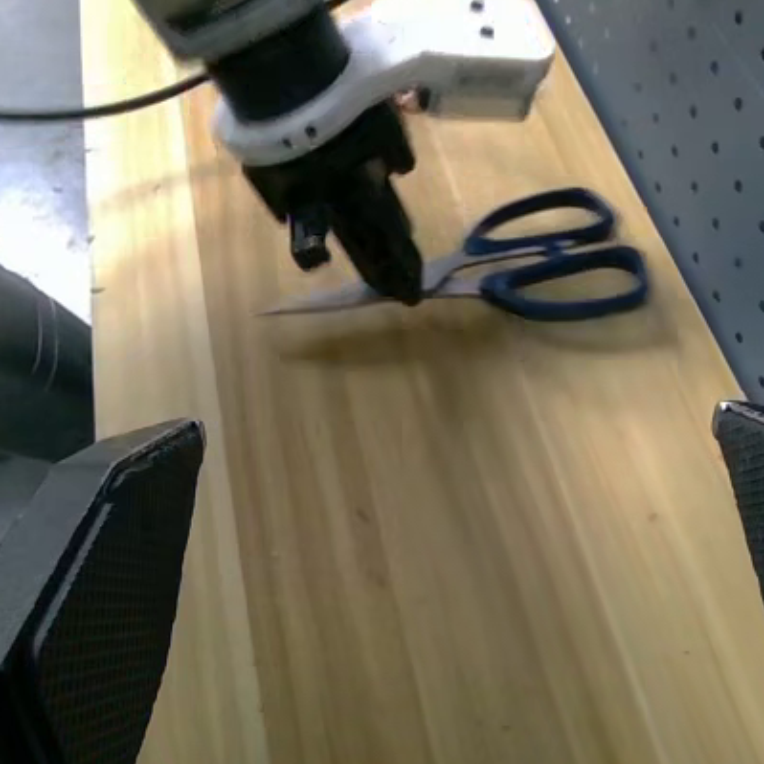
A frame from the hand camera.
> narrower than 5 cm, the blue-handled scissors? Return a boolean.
False
